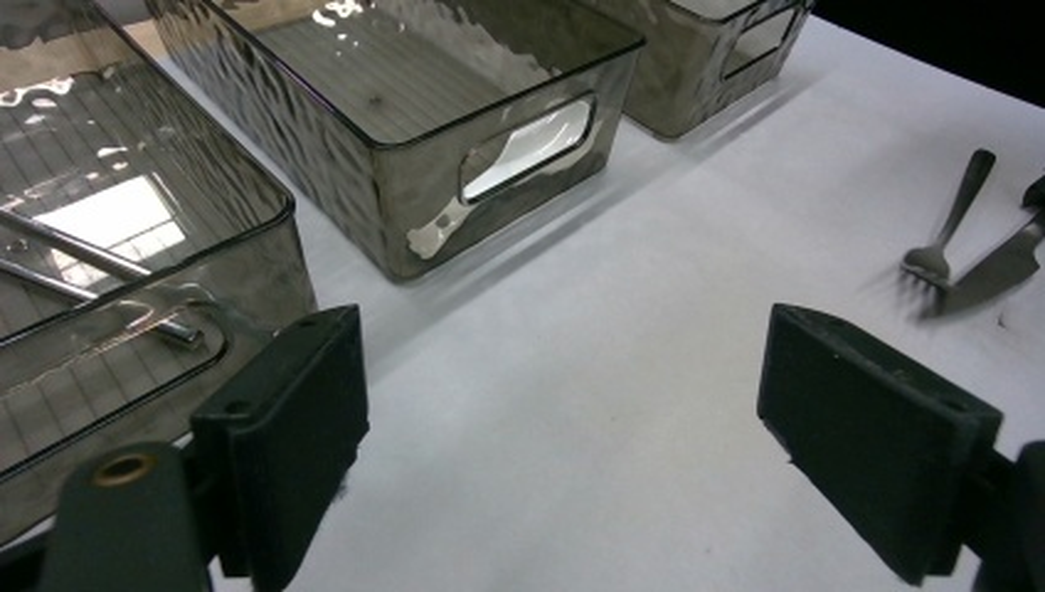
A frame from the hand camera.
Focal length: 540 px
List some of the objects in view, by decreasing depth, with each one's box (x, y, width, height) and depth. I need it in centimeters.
- clear gray plastic bin: [150, 0, 493, 279]; 31.6 cm
- clear gray plastic bin: [579, 0, 234, 138]; 29.7 cm
- metal knife: [937, 210, 108, 106]; 29.5 cm
- metal fork: [902, 148, 94, 141]; 28.0 cm
- clear gray plastic bin: [0, 5, 315, 538]; 23.6 cm
- silver metal rod: [0, 207, 150, 72]; 23.2 cm
- silver metal rod: [0, 259, 205, 89]; 21.1 cm

